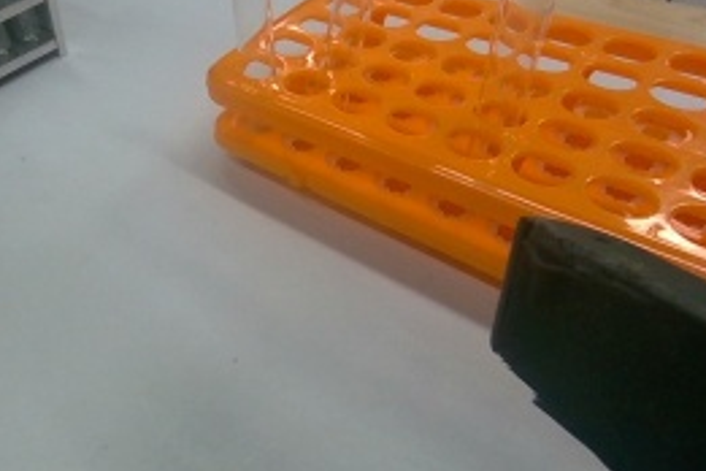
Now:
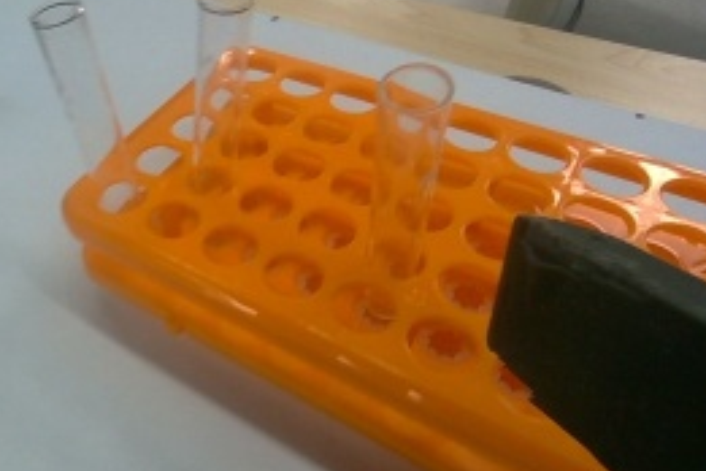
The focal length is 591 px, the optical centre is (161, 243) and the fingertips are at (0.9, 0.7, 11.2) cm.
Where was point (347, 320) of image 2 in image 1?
[460, 152]
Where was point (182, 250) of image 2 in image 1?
[313, 103]
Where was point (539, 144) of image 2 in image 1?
[630, 47]
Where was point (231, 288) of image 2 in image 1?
[356, 127]
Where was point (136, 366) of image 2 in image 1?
[257, 217]
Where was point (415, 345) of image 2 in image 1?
[520, 169]
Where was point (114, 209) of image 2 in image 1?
[255, 76]
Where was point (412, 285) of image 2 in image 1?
[516, 131]
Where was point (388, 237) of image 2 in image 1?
[494, 99]
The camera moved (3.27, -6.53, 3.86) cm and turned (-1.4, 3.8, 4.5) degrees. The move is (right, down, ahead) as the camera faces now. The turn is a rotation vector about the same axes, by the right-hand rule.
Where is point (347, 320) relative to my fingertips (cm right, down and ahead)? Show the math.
In image 1: (460, 152)
Lens distortion: small
Corrected for the turn = (460, 152) rotated by (1.4, -3.8, -4.5) degrees = (405, 119)
Shift in y = 119 - 320 = -201 px
Pixels from centre = 119 - 243 = -124 px
Depth = (focal length * move down - pixels from centre * move ahead) / shift = (591 * (-6.53) - (-124) * 3.86) / (-201) = (-3859.23 - (-478.64)) / (-201) = -3380.59 / (-201) = 16.8 cm
Right of the camera = (x - centre x) * depth / focal length = (347 - 161) * 16.8 / 591 = 5.3 cm
Down from the camera = (y - centre y) * depth / focal length = (320 - 243) * 16.8 / 591 = 2.2 cm
Offset = (right, down, depth) - fingertips = (5.3, 2.2, 16.8) - (0.9, 0.7, 11.2) = (4.4, 1.5, 5.6) cm
Would closing now pinch that exact spot? no
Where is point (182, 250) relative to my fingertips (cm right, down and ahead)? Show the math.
In image 1: (313, 103)
Lens distortion: small
Corrected for the turn = (313, 103) rotated by (1.4, -3.8, -4.5) degrees = (261, 80)
Shift in y = 80 - 250 = -170 px
Pixels from centre = 80 - 243 = -163 px
Depth = (focal length * move down - pixels from centre * move ahead) / shift = (591 * (-6.53) - (-163) * 3.86) / (-170) = (-3859.23 - (-629.18)) / (-170) = -3230.05 / (-170) = 19.0 cm
Right of the camera = (x - centre x) * depth / focal length = (182 - 161) * 19.0 / 591 = 0.7 cm
Down from the camera = (y - centre y) * depth / focal length = (250 - 243) * 19.0 / 591 = 0.2 cm
Offset = (right, down, depth) - fingertips = (0.7, 0.2, 19.0) - (0.9, 0.7, 11.2) = (-0.2, -0.5, 7.8) cm
Would closing now pinch that exact spot? no
